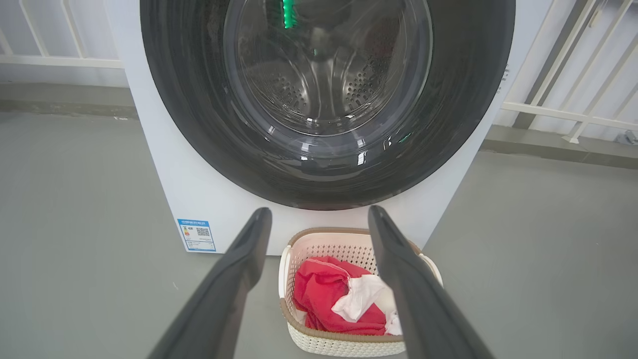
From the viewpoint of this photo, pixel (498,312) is 544 mm away.
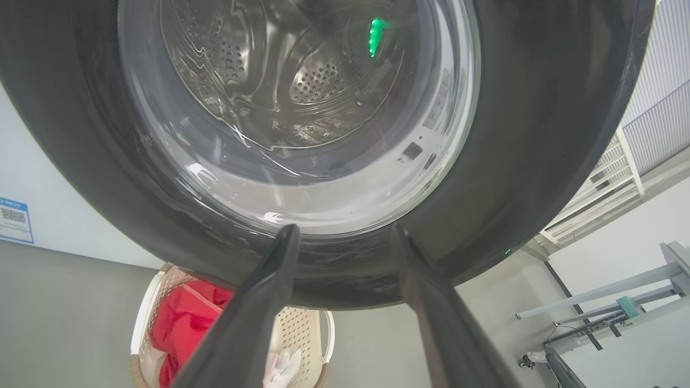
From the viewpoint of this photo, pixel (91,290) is 386 mm away.
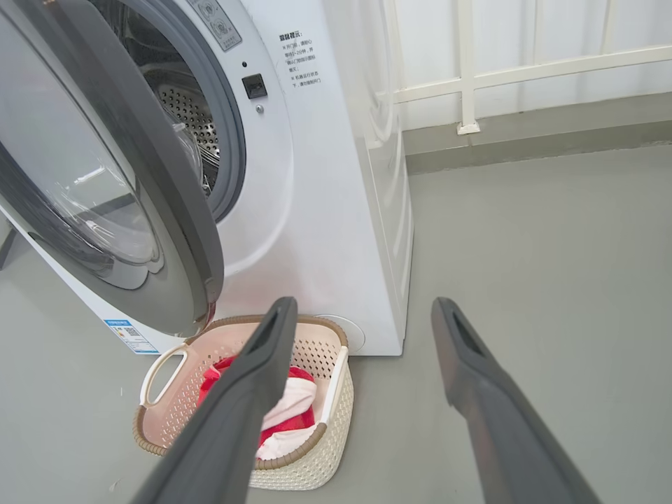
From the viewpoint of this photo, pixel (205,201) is 265 mm away.
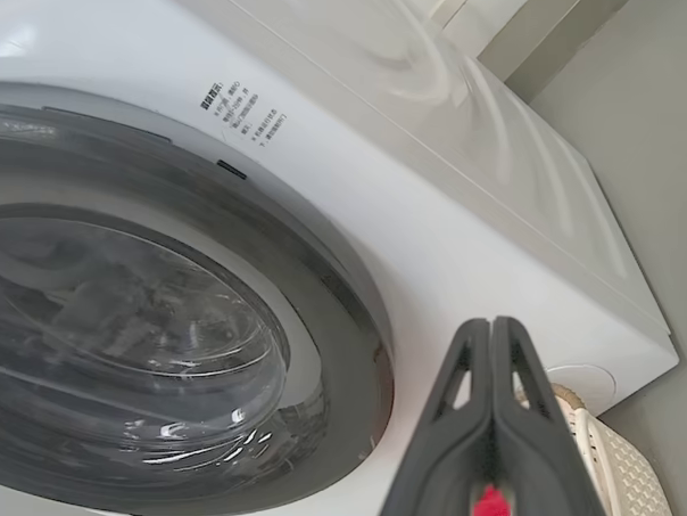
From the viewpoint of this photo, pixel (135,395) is 622 mm away.
